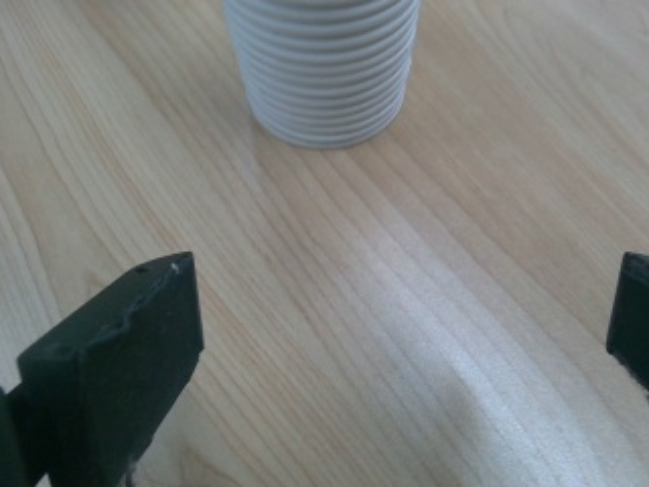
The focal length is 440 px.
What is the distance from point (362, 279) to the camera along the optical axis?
164 millimetres

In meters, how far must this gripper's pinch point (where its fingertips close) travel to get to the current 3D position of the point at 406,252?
0.06

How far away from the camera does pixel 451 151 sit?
187 mm

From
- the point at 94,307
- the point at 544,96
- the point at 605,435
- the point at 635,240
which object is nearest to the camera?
the point at 94,307

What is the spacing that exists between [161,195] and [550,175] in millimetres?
162

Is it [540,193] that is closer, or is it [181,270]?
[181,270]

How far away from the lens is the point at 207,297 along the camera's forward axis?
0.16 meters

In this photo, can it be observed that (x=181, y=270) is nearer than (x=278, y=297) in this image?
Yes

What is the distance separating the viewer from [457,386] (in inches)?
5.73

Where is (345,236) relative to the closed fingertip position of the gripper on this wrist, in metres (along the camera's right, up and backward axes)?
(-0.010, 0.009, -0.061)

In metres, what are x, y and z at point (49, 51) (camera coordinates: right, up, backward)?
(-0.131, 0.092, -0.222)

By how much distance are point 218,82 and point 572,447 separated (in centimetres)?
20.5

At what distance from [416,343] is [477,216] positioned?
58 millimetres

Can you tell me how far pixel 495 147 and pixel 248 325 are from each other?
0.13 meters

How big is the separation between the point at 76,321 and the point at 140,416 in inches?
0.73

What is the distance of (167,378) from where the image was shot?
81 mm

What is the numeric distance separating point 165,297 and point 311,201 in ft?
0.35

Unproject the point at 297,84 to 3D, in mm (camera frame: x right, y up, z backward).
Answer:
(-9, 56, -157)

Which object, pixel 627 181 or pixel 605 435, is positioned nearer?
pixel 605 435

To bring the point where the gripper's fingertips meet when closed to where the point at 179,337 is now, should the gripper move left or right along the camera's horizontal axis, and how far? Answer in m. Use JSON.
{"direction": "left", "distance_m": 0.046}

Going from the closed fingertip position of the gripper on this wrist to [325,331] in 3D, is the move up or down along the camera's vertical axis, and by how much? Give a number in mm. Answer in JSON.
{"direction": "down", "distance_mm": 25}

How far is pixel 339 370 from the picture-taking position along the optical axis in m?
0.15

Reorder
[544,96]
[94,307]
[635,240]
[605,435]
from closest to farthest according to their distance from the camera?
[94,307]
[605,435]
[635,240]
[544,96]

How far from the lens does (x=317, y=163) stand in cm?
18.7

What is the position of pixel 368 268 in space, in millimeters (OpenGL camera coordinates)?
(17, -10, -166)

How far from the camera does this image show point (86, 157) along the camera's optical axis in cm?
19.4

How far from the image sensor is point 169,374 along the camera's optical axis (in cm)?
8.2
